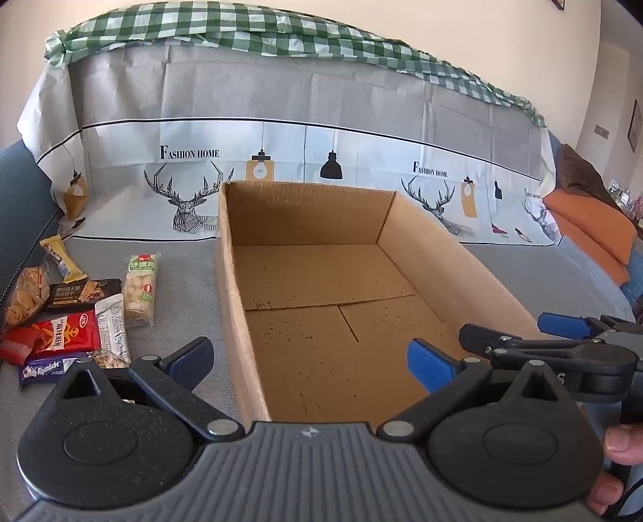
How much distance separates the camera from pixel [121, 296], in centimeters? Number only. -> 29.6
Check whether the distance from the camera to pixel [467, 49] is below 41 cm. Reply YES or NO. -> NO
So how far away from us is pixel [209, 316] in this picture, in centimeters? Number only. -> 35.0
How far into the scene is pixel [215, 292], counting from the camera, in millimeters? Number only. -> 387
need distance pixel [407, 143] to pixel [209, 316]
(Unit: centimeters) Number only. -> 64.4
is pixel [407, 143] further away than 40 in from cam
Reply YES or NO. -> NO
